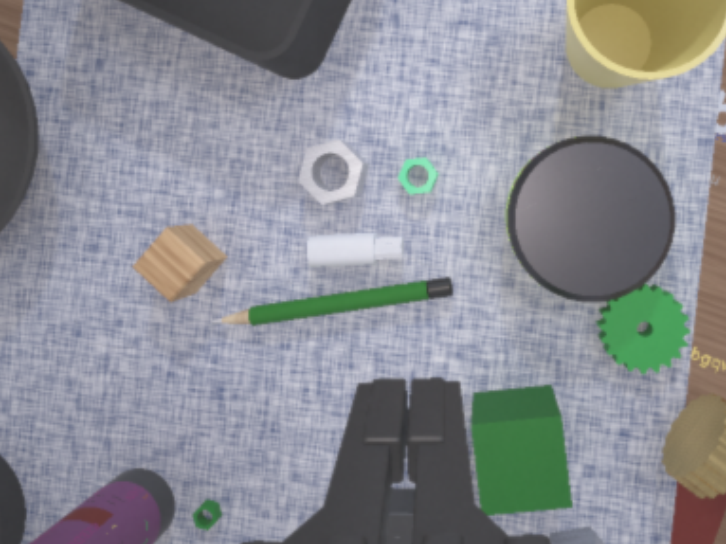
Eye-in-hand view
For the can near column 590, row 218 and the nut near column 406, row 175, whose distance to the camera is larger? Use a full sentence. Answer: Of the can near column 590, row 218 and the nut near column 406, row 175, the one sitting further away is the nut.
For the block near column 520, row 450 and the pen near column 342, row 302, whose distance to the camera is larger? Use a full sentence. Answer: Of the block near column 520, row 450 and the pen near column 342, row 302, the one sitting further away is the pen.
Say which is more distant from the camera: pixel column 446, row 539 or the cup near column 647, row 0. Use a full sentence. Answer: Between pixel column 446, row 539 and the cup near column 647, row 0, the more distant from the lens is the cup near column 647, row 0.
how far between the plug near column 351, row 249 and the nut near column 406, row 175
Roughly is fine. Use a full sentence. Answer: A straight line from the plug near column 351, row 249 to the nut near column 406, row 175 would be 0.05 metres long.
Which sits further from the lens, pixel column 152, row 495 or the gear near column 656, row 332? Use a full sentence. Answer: In terms of distance to the camera, between the gear near column 656, row 332 and pixel column 152, row 495 the larger belongs to pixel column 152, row 495.
